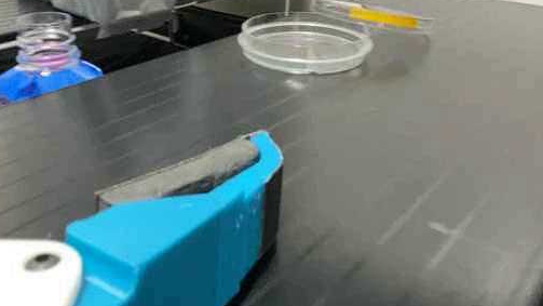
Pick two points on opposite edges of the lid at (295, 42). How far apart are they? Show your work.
Actual span ≈ 9.4 cm
Edges: (239, 42), (371, 42)
Span in pixels = 371 - 239 = 132 px
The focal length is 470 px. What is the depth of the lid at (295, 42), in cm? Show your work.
Depth = focal length * actual span / span in pixels = 470 * 9.4 / 132 = 33.5 cm
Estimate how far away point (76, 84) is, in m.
0.296
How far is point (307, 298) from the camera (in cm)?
13.7
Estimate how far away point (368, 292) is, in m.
0.139
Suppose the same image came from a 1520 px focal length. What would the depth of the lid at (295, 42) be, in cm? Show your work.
Depth = focal length * actual span / span in pixels = 1520 * 9.4 / 132 = 108.2 cm
